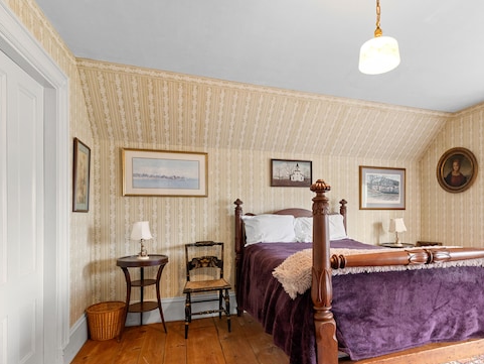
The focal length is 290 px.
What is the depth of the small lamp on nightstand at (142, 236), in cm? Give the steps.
Endpoints: (137, 221), (146, 259)
Physical span ≈ 38.7 cm
Span in the image = √((146 − 137)² + (259 − 221)²) = 39 px
Distance = focal length × physical span ÷ span in the image = 290 × 38.7 ÷ 39 = 287.8 cm
